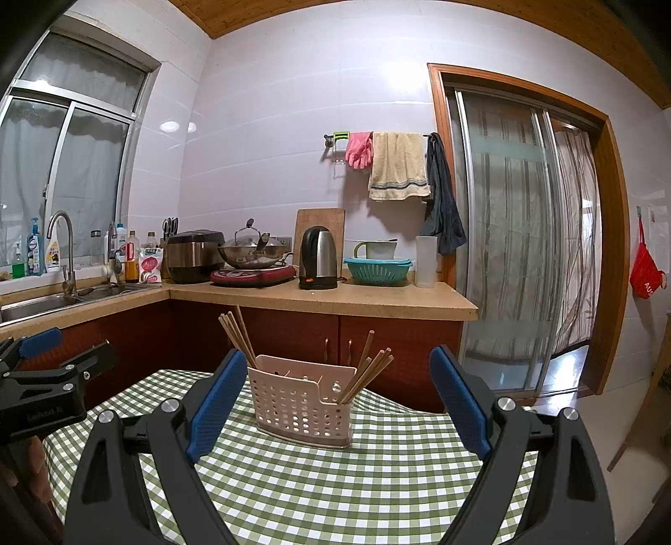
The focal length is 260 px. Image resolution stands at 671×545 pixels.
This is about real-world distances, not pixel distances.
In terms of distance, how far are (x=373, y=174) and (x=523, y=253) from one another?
3.555 ft

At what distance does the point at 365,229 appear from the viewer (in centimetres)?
128.5

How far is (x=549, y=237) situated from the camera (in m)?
1.185

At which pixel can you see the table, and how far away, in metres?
(377, 494), 0.284 metres

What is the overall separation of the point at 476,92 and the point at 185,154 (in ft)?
6.673

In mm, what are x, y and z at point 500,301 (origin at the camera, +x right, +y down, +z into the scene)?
(1037, 117, 1403)

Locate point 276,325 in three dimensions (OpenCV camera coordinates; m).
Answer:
(-0.198, 0.139, 0.821)

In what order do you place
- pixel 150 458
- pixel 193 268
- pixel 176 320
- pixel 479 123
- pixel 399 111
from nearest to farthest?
pixel 150 458 < pixel 176 320 < pixel 193 268 < pixel 399 111 < pixel 479 123

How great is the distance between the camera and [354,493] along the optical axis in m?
0.288

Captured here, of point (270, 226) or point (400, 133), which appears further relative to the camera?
point (270, 226)

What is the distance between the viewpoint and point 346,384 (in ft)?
1.406

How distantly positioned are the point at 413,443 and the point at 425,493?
12.6 cm

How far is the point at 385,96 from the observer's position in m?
1.156

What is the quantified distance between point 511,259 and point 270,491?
1679mm

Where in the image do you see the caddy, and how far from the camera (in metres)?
(300, 409), 0.393 metres

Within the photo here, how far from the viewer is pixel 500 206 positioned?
1.335 metres

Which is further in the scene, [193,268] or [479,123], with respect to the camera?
[479,123]

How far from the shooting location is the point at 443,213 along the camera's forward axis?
109.0 centimetres

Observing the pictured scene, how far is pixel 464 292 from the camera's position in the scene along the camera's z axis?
4.273ft
